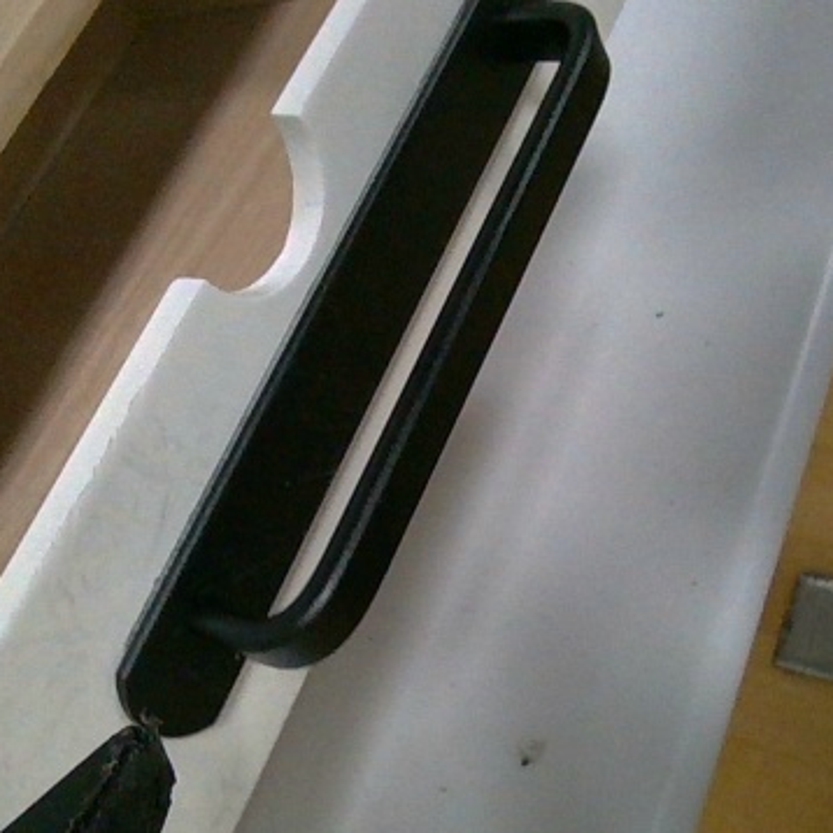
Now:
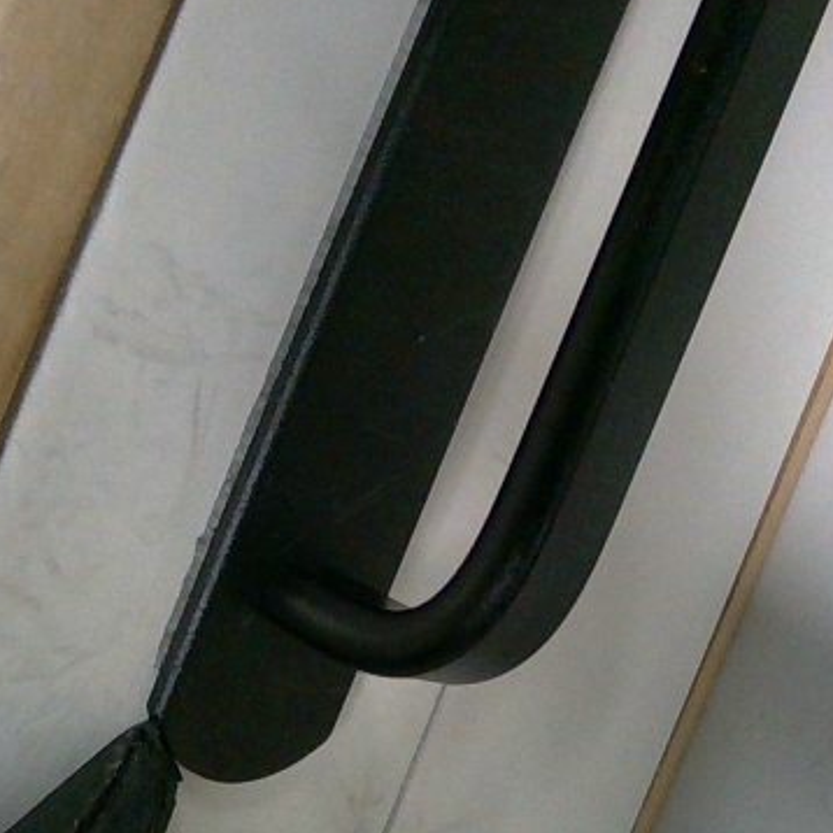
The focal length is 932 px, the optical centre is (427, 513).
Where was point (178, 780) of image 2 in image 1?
on the gripper
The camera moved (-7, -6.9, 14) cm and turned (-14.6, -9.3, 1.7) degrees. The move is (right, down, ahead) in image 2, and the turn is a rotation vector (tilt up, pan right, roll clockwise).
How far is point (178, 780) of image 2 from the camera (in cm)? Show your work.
Same point in image 1: it moves with the camera, so can't triangulate
Depth by eye ~ 10.4 cm
